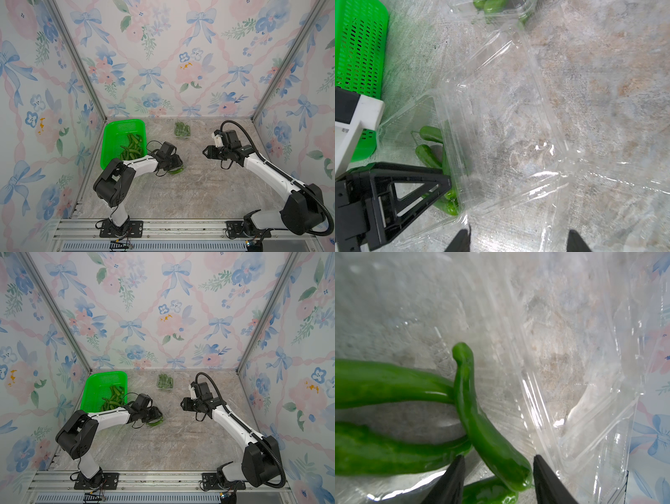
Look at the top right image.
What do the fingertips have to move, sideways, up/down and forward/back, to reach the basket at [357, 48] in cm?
29.4 centimetres to the left, then 5.8 centimetres up, then 30.0 centimetres forward.
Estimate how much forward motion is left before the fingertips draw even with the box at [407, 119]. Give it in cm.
26.1 centimetres.
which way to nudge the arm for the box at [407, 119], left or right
Left.
